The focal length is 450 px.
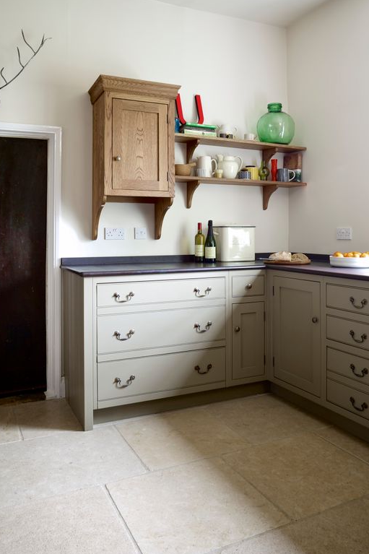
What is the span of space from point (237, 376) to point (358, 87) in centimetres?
217

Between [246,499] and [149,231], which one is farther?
[149,231]

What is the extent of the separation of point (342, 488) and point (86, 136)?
2530 millimetres

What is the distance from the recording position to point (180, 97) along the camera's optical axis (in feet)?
11.0

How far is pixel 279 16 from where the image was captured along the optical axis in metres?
3.52

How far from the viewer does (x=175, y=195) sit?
3.38 metres

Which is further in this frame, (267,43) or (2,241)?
(267,43)

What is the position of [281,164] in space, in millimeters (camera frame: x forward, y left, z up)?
(3783, -831, 963)

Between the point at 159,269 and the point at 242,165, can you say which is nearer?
the point at 159,269

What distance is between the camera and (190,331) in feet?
9.32

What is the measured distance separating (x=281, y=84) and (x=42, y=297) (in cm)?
263

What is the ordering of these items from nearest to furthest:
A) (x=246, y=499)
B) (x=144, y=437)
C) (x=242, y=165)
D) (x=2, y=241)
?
(x=246, y=499), (x=144, y=437), (x=2, y=241), (x=242, y=165)

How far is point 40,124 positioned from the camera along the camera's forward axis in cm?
294

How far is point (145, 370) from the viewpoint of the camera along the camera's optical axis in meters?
2.73

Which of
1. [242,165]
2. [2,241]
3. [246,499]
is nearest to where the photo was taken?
[246,499]

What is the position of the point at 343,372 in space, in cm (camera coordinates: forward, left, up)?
(249, -86, -51)

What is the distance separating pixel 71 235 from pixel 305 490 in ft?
6.71

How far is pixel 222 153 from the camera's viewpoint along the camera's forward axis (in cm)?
351

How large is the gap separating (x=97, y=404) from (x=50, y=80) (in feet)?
6.83

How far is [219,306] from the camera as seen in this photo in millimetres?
2918

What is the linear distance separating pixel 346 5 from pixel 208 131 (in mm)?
1352

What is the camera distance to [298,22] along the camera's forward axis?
3.60 metres

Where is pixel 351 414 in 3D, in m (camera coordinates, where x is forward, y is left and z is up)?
(2.45, -0.88, -0.72)
